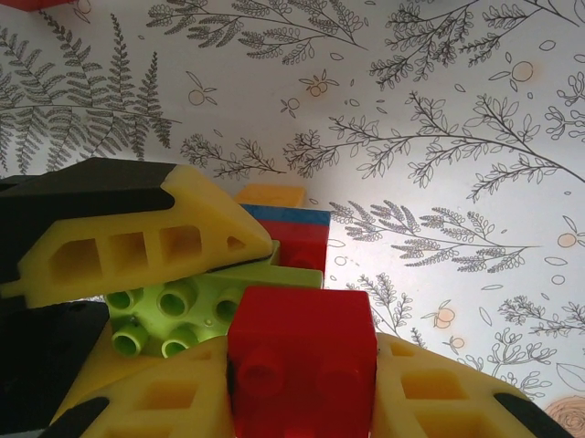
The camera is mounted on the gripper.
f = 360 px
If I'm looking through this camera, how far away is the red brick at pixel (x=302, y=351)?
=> Estimated at 7.5 cm.
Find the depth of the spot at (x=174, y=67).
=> 18.6 cm.
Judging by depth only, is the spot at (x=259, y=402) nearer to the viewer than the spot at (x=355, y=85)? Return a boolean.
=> true
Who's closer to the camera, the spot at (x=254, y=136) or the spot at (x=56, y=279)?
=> The spot at (x=56, y=279) is closest.
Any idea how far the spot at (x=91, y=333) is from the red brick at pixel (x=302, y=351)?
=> They're about 8.7 cm apart.
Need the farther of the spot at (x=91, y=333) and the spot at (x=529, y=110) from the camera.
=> The spot at (x=529, y=110) sits farther back.
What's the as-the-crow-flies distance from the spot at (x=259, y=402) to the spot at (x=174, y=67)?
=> It comes to 17.1 cm.
